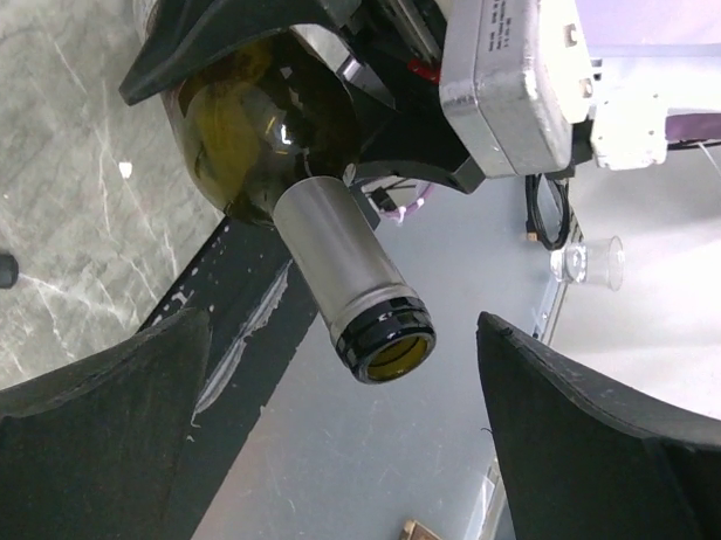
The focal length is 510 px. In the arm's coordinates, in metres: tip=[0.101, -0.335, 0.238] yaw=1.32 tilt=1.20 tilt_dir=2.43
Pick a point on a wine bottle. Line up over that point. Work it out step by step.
Wine bottle: pixel (262, 116)
Going straight down, the gripper lands at: (342, 321)
Error right in the image: about -0.004 m
Error up in the image: about 0.071 m
Image right, in the arm's axes = (cos(yaw), sin(yaw)) = (cos(1.32), sin(1.32)) = (0.248, 0.969)
Image up, in the arm's axes = (-sin(yaw), cos(yaw)) = (-0.969, 0.248)
Move = error right * image right + error up * image up = -0.004 * (0.248, 0.969) + 0.071 * (-0.969, 0.248) = (-0.070, 0.014) m
Goal = tip + move = (0.101, -0.335) + (-0.070, 0.014) = (0.031, -0.321) m
Length of the move = sqrt((-0.070)^2 + 0.014^2) = 0.071 m
Lined up before moving (within 0.02 m)? 0.071 >= 0.02, so no
